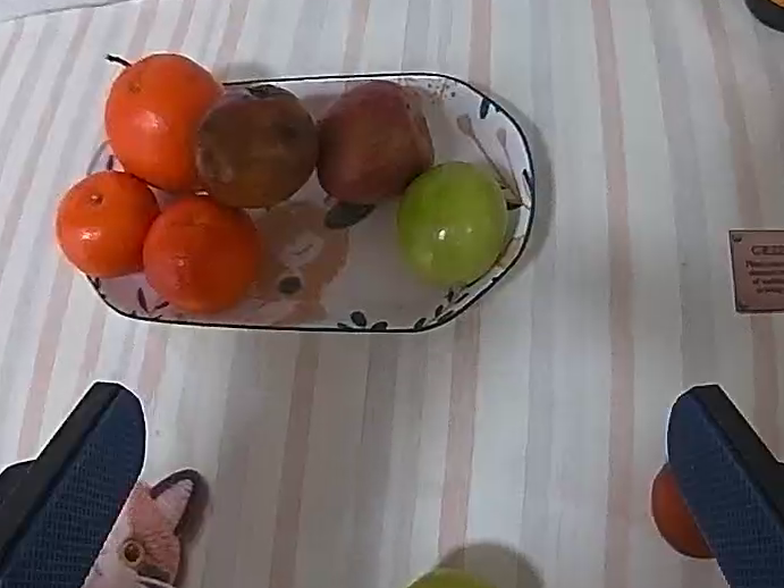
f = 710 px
Moving the small brown printed card toward the brown round fruit at (x=253, y=141): up or down, as seen in the picture?
Answer:
Up.
To reach the small brown printed card, which way would the brown round fruit at (x=253, y=141) need to slide across the image, right or left?
Answer:
Right.
With the gripper fingers opening to 5 in, is the brown round fruit at (x=253, y=141) narrow enough to fit between them?
Answer:
Yes.
